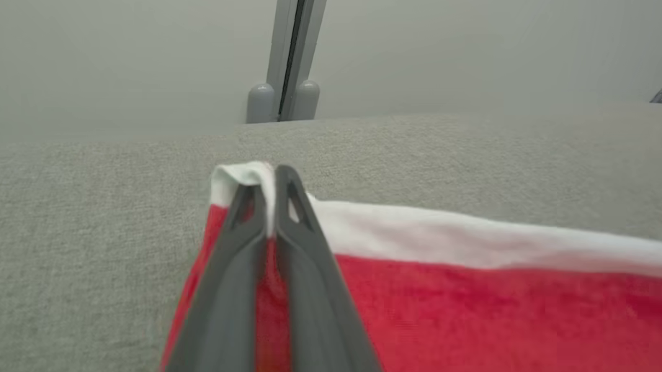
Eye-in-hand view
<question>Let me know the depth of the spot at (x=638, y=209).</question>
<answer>approx. 0.226 m</answer>
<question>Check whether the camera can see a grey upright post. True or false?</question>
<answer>true</answer>
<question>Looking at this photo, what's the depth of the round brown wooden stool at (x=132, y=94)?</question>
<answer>can't see any round brown wooden stool</answer>
